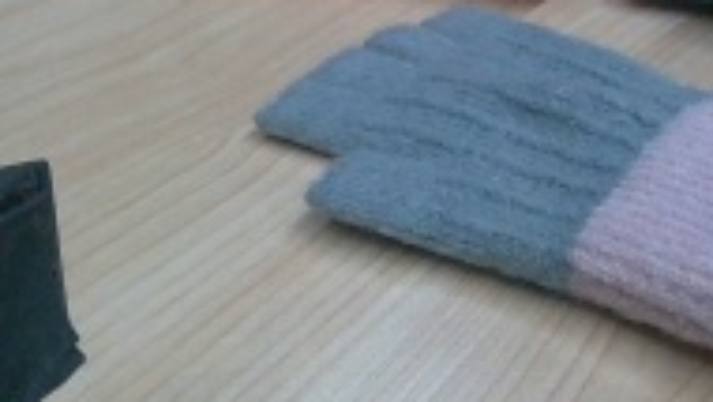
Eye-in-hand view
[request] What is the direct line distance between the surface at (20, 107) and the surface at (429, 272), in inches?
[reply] About 6 in.
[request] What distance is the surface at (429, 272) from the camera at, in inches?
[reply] It's about 7 in away.
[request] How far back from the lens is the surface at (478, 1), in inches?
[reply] That's 12 in.
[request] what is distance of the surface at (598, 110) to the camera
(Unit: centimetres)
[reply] Close to 21 cm.
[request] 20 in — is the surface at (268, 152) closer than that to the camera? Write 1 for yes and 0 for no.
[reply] 1
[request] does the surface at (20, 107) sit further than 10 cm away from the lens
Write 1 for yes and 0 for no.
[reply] 1
